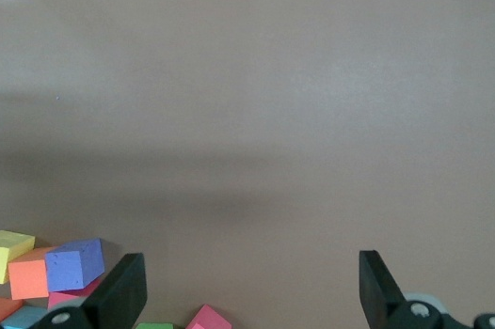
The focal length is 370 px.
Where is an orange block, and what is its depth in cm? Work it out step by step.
Pixel: (26, 268)
Opposite edges: (31, 251), (31, 298)
Size in pixels = 298 - 251 = 47 px
True size ≈ 7.1 cm
Distance = focal length · true size / size in pixels = 370 · 7.1 / 47 = 55.9 cm
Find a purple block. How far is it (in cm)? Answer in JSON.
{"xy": [74, 263], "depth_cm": 55.8}
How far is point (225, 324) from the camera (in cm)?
60.4
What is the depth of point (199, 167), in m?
0.62
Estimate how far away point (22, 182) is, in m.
0.63
